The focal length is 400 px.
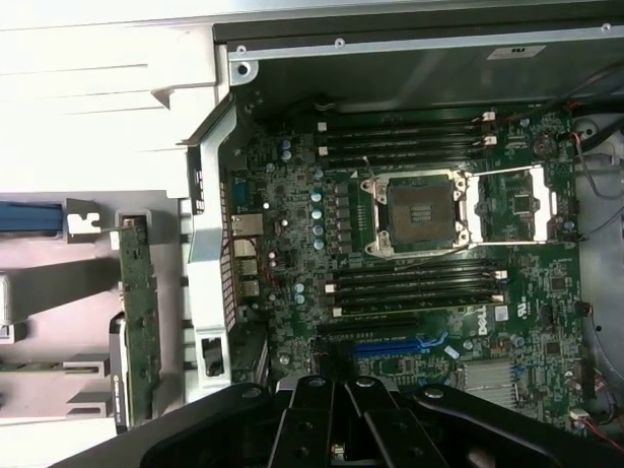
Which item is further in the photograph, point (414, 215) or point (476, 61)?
point (414, 215)

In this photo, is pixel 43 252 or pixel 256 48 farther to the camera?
pixel 43 252

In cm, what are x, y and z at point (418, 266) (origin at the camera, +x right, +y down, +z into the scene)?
(9.4, 2.8, 35.1)

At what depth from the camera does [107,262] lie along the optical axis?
36.0cm

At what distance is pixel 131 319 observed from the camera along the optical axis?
0.292 m

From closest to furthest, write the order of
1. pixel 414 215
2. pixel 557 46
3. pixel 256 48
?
pixel 256 48
pixel 557 46
pixel 414 215

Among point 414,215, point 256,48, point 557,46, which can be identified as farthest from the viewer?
point 414,215

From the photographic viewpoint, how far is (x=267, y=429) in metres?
0.100

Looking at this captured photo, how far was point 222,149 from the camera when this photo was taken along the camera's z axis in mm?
226

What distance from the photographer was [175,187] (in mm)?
215

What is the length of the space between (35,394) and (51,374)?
0.97 inches

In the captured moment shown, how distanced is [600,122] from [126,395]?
471 mm

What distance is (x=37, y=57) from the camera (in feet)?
1.192

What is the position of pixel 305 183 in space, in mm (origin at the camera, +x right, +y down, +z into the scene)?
(-5, -44, 349)

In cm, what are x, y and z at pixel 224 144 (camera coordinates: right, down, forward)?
(-4.9, -5.0, 22.4)

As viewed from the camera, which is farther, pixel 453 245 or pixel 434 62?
pixel 453 245

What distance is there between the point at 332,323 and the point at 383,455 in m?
0.280

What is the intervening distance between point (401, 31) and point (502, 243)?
22.2 cm

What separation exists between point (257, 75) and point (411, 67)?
0.104 metres

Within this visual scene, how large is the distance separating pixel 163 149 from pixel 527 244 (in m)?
0.340

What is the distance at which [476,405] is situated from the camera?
96mm

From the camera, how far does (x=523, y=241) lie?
0.355 metres

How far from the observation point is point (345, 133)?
34.5 centimetres
